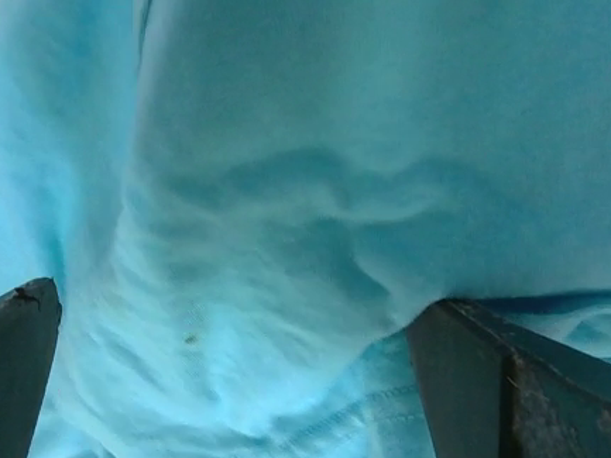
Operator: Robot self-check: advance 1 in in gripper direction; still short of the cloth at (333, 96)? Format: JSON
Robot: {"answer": false}
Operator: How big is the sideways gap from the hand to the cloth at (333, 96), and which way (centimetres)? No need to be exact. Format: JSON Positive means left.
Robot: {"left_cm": -2}
